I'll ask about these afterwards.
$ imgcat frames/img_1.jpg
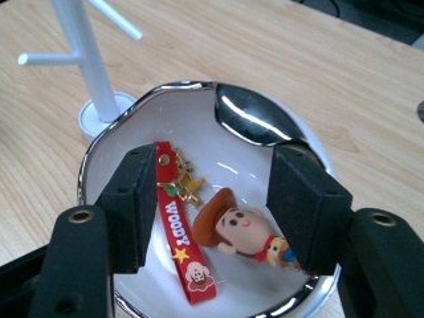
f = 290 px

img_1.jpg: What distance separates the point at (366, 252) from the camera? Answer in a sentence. The range from the camera to the point at (366, 252) is 6cm.
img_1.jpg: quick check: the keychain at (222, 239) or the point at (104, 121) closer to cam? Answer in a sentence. Of the keychain at (222, 239) and the point at (104, 121), the one in front from the camera's view is the keychain at (222, 239).
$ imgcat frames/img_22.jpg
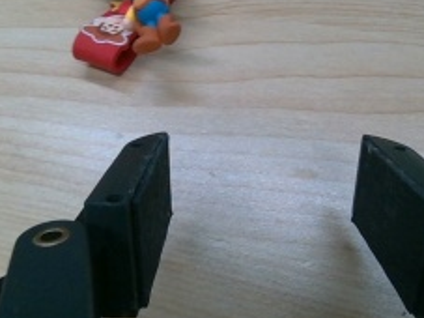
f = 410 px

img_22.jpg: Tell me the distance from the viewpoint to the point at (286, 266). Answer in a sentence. Seen from the camera, the point at (286, 266) lies at a depth of 11cm.
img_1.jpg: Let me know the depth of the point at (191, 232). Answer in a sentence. The estimated depth of the point at (191, 232) from the camera is 19cm.
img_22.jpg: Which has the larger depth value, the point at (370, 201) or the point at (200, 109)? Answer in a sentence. When the point at (370, 201) and the point at (200, 109) are compared by camera distance, the farther is the point at (200, 109).
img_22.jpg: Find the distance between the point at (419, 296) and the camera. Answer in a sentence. In camera coordinates, the point at (419, 296) has a depth of 7cm.
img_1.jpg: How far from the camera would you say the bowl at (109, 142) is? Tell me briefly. From the lens, the bowl at (109, 142) is about 16cm away.
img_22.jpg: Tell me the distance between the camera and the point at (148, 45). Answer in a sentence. The estimated depth of the point at (148, 45) from the camera is 13cm.
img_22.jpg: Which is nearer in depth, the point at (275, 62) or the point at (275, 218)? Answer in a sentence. Comparing the point at (275, 62) with the point at (275, 218), the nearer to the camera is the point at (275, 218).
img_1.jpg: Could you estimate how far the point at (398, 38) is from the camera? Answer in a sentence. Along the camera's viewing axis, the point at (398, 38) is 135cm out.
